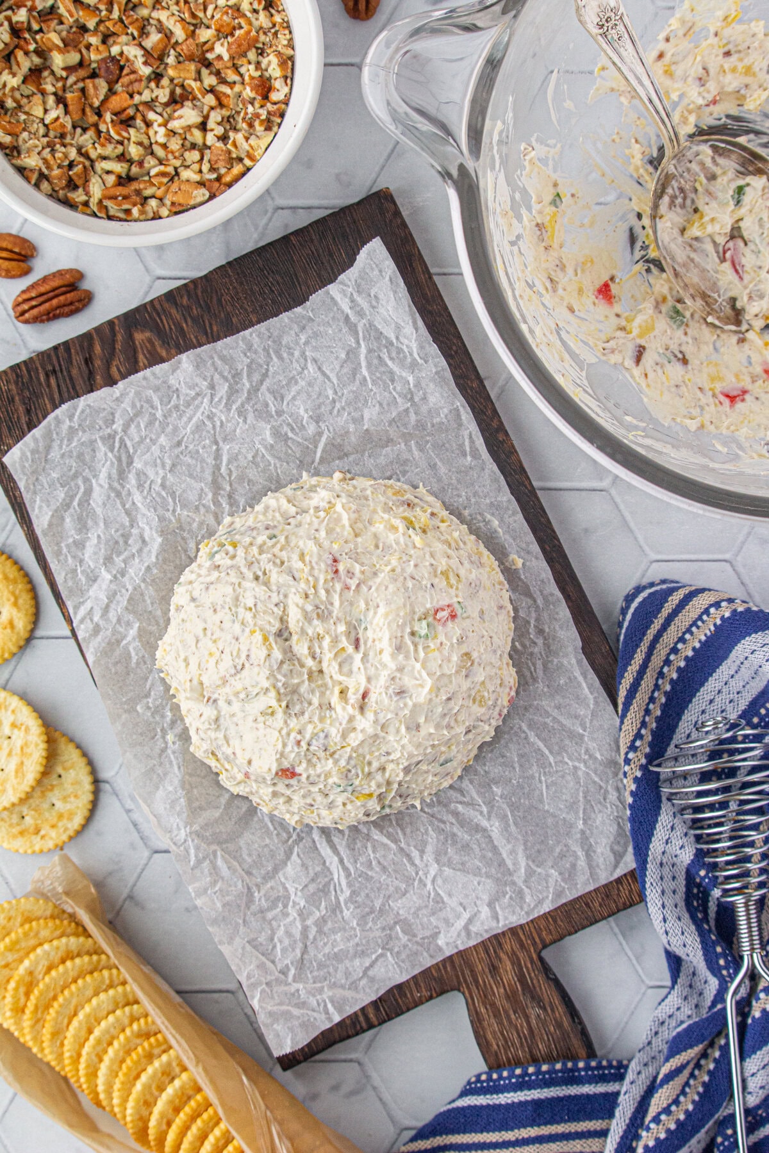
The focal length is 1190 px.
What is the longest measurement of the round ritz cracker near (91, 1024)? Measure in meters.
Along its longest axis, the round ritz cracker near (91, 1024) measures 0.042 metres.
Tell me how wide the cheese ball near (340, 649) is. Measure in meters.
The width of the cheese ball near (340, 649) is 0.127 metres.
